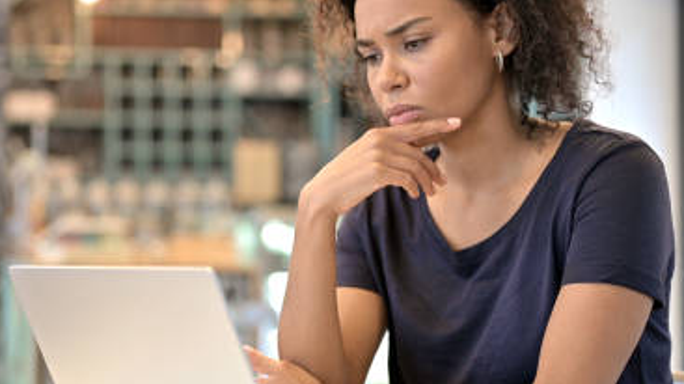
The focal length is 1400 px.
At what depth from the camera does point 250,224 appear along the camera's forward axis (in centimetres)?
831

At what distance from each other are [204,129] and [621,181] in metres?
8.93

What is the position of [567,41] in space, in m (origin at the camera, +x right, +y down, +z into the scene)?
(0.30, -0.20, 1.88)

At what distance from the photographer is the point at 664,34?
5626mm

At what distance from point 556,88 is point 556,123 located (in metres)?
0.05

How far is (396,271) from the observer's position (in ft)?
6.22

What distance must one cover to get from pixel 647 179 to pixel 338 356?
458 millimetres

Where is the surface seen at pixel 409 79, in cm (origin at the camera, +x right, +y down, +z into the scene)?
(8, -14, 175)

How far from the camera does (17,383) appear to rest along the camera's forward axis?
6.28 metres

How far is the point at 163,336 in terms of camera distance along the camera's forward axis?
132cm

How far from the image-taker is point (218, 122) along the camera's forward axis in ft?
34.6

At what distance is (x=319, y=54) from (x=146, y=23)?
27.8ft

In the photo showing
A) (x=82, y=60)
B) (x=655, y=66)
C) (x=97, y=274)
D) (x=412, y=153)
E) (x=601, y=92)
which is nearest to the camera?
(x=97, y=274)

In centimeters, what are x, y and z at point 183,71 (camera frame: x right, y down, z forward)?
(-119, -90, 1048)

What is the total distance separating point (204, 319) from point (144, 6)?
9.34m

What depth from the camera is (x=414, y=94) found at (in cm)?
175

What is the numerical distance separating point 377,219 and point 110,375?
0.60 meters

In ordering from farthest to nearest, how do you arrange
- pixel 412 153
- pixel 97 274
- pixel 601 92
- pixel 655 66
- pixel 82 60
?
pixel 82 60 → pixel 655 66 → pixel 601 92 → pixel 412 153 → pixel 97 274

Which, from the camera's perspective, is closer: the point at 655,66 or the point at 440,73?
the point at 440,73

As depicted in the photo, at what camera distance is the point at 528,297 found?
1.74m

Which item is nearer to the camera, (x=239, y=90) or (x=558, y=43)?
(x=558, y=43)

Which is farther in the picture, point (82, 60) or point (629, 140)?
point (82, 60)

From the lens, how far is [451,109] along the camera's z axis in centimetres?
178
